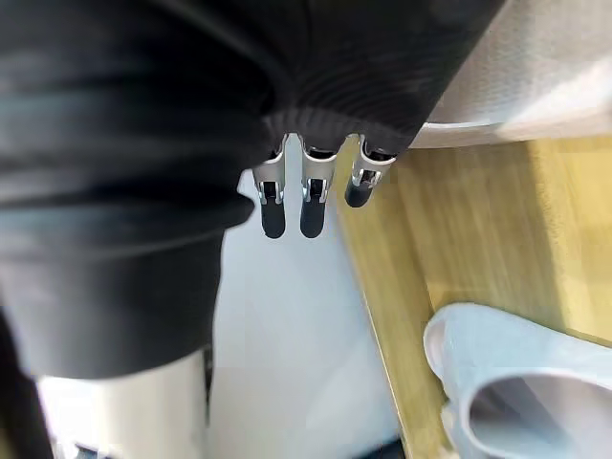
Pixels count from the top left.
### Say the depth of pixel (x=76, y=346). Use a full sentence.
In this image, the depth of pixel (x=76, y=346) is roughly 0.048 m.

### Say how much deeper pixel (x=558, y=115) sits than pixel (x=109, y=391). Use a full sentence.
The depth of pixel (x=558, y=115) exceeds that of pixel (x=109, y=391) by 0.071 m.

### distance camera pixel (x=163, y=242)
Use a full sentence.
The distance between the camera and pixel (x=163, y=242) comes out to 0.048 m.

